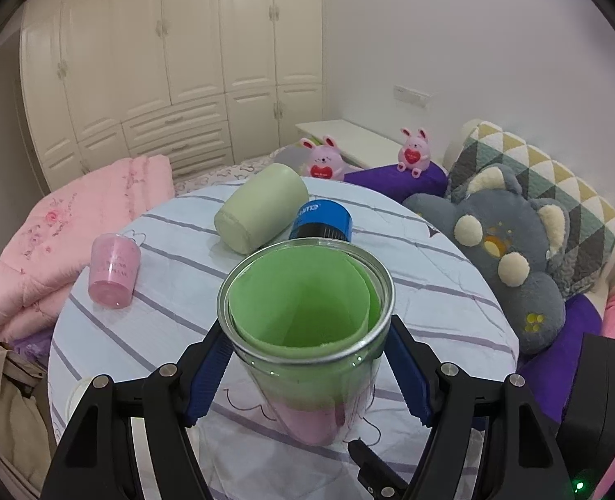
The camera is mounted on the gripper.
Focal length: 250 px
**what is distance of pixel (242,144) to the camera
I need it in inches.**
71.9 in, roughly.

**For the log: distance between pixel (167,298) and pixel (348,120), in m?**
roughly 1.803 m

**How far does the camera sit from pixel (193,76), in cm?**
Close to 131.4 cm.

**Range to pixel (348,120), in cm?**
About 167.3 cm.

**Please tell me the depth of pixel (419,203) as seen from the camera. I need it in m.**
I'd estimate 0.720 m.

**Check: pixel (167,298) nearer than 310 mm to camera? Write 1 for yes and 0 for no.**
1

